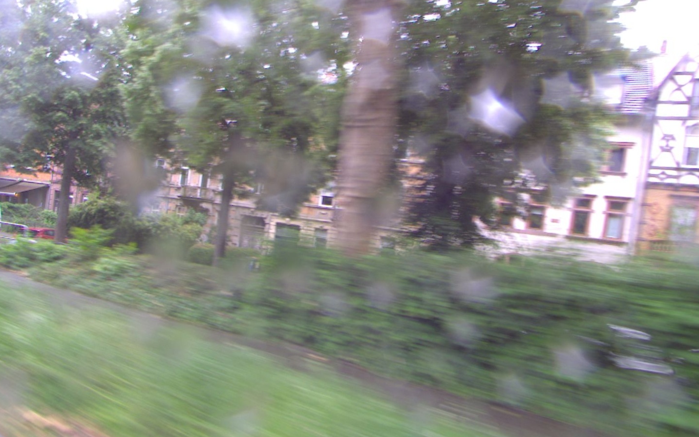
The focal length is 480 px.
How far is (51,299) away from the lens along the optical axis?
5.52m

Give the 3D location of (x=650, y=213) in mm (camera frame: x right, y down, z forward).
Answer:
(15945, -240, 25799)

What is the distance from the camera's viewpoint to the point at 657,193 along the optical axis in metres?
25.7

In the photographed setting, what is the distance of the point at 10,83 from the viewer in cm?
2169

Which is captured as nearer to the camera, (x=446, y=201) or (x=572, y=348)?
(x=572, y=348)

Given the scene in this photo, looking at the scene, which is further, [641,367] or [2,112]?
[2,112]

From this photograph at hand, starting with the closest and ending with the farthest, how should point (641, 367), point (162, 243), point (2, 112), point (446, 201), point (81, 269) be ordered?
point (641, 367) < point (81, 269) < point (446, 201) < point (2, 112) < point (162, 243)

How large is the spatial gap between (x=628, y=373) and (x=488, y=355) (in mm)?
1397

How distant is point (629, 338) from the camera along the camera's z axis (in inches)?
192

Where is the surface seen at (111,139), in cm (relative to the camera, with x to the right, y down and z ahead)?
(-1204, -379, 2448)

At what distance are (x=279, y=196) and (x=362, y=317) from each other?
1902 cm

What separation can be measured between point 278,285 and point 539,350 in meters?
3.64

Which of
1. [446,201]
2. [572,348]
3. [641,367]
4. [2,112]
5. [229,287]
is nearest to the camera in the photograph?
[572,348]

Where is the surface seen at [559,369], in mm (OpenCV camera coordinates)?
(2244, 1554, 5088)

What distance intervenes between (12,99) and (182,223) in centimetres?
1364

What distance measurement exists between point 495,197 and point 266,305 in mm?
13965

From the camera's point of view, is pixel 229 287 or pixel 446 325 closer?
pixel 446 325

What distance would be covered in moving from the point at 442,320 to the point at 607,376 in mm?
2021

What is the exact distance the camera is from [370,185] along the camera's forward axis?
6.64m

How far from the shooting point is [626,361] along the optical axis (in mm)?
5025

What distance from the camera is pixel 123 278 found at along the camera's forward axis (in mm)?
9135

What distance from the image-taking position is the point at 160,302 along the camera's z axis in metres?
7.94

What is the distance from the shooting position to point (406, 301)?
582 cm
